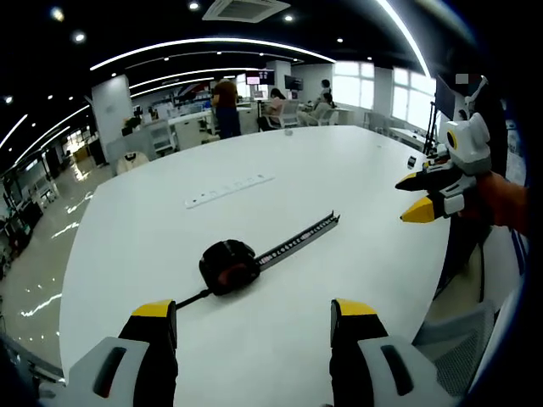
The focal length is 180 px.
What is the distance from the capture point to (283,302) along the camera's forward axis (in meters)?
0.26

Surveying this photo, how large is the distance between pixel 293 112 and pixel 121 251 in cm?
330.7

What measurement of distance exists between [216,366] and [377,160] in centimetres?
99.4

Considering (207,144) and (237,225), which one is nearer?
(237,225)

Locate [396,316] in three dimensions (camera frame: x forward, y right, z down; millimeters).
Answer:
(205, 236, 176)

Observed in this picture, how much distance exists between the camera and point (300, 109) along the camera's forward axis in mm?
3418

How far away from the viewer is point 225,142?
0.97 metres

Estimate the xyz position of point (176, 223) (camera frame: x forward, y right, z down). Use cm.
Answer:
(42.1, -21.1, 2.2)

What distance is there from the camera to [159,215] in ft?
1.47

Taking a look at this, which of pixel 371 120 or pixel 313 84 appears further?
pixel 313 84

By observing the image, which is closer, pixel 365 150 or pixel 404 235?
pixel 404 235

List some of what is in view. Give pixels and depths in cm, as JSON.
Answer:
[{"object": "case", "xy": [228, 264], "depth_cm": 23.8}]

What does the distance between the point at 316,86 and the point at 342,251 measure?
6.67 metres

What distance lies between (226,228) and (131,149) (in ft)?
4.58

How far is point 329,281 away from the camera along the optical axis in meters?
0.28

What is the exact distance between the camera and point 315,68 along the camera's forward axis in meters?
4.54

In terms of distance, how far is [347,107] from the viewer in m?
4.31

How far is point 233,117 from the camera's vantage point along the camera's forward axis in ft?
8.55
